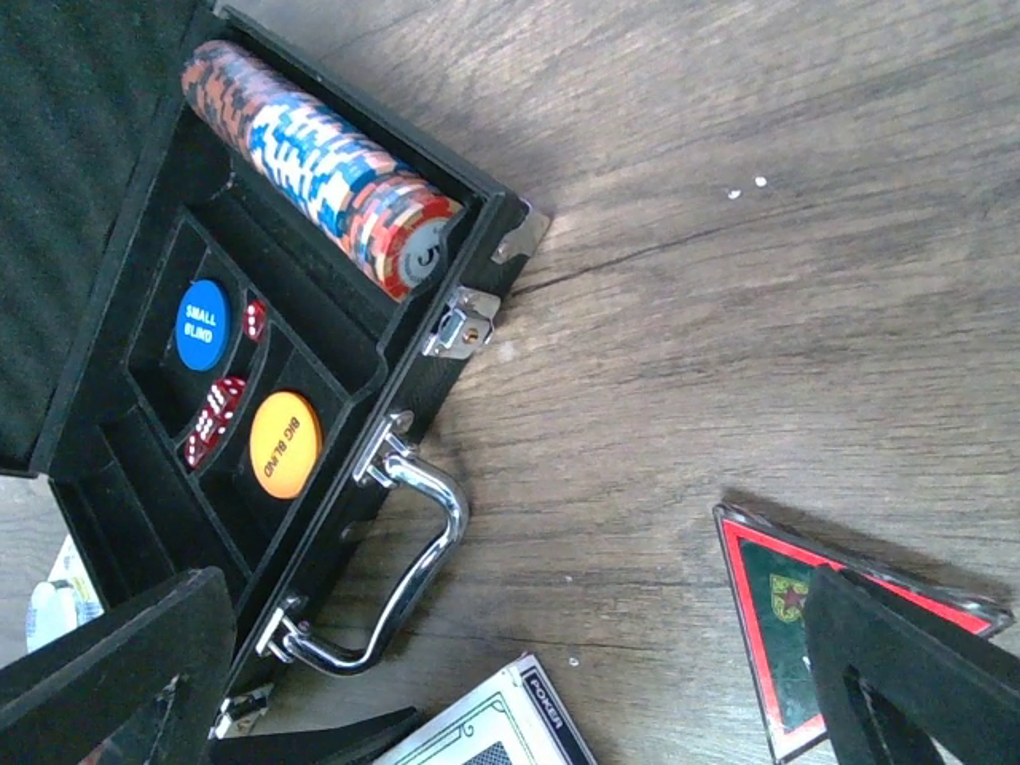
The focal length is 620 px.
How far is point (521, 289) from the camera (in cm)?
22.6
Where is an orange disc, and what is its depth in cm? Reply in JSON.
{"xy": [279, 445], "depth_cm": 28.5}
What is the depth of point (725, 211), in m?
0.185
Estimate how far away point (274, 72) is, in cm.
26.4
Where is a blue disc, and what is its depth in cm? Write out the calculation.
Position in the image: (200, 324)
Endpoints: (202, 281), (202, 372)
Apparent size = 372 − 281 = 91 px
Physical size ≈ 4.8 cm
Distance = focal length × physical size / apparent size = 620 × 4.8 / 91 = 32.7 cm
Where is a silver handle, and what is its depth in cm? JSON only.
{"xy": [423, 569], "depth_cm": 23.3}
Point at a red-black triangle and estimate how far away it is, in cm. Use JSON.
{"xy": [781, 614], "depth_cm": 16.2}
